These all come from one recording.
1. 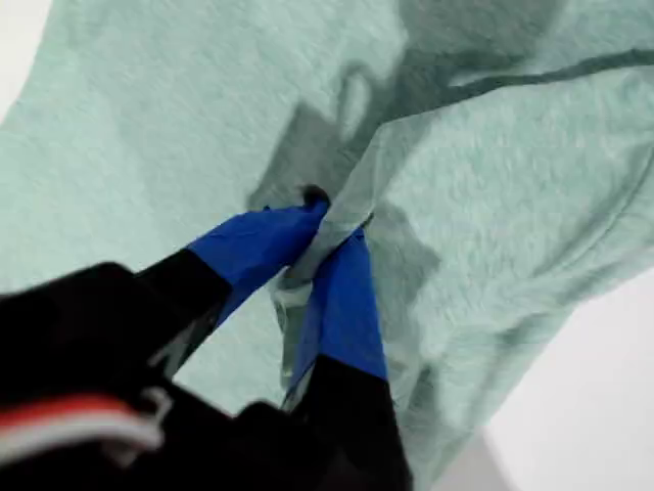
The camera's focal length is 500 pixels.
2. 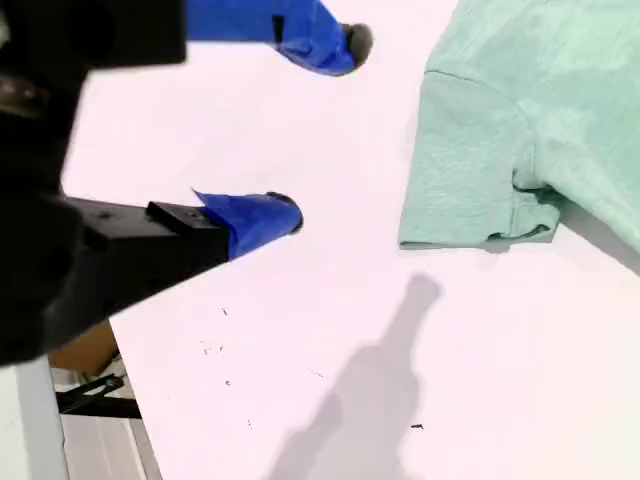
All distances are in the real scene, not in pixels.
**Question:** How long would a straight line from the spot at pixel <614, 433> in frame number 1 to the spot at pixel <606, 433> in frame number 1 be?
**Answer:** 0.003 m

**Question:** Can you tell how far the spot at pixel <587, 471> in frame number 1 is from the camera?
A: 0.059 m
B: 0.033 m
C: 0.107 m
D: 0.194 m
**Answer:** D

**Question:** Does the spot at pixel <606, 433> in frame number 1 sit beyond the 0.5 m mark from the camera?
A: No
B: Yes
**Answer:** A

